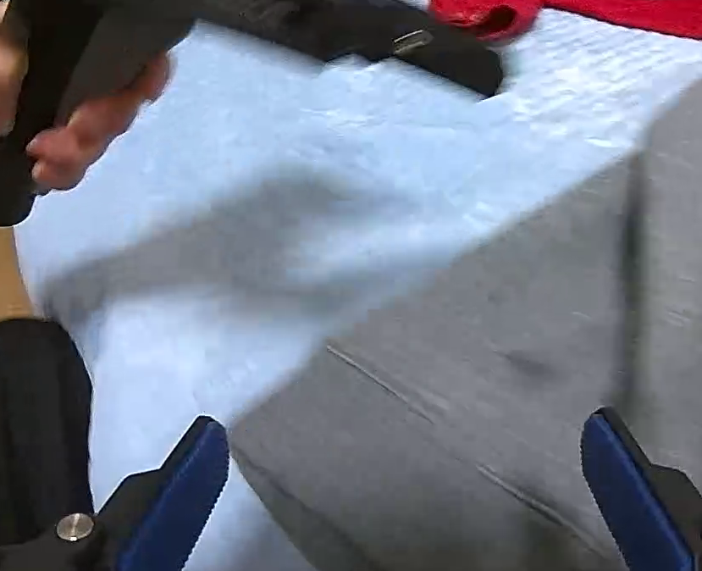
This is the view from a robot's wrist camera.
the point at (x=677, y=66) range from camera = 0.407 m.
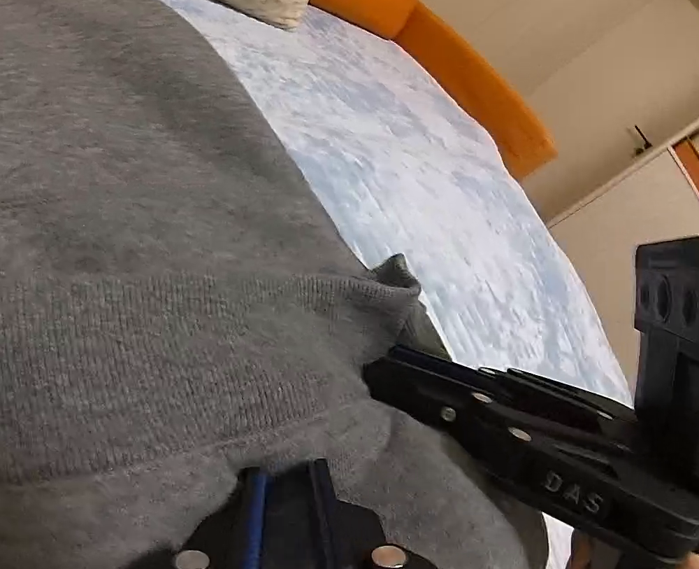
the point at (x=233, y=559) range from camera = 0.070 m.
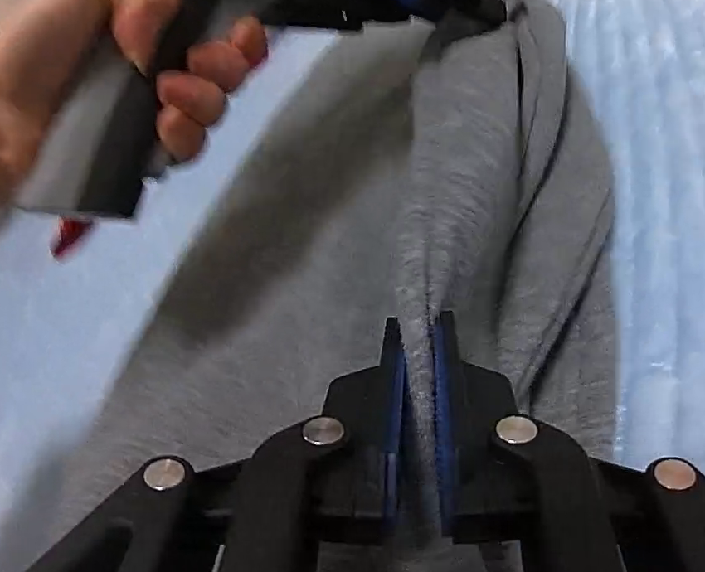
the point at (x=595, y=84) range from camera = 0.257 m.
